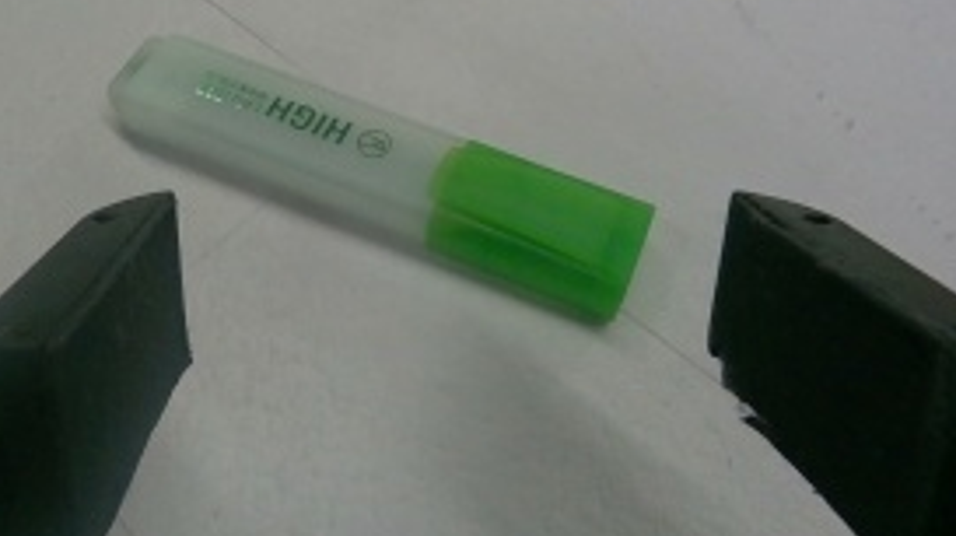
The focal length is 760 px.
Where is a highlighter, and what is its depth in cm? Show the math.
Position in the image: (386, 176)
Edges: (117, 76), (632, 269)
Size in the image = sqrt((632 - 117)^2 + (269 - 76)^2) = 550 px
Real size: about 12.0 cm
Distance = focal length * real size / size in the image = 760 * 12.0 / 550 = 16.6 cm
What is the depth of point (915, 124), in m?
0.168
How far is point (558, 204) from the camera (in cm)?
14.7
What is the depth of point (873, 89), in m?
0.174
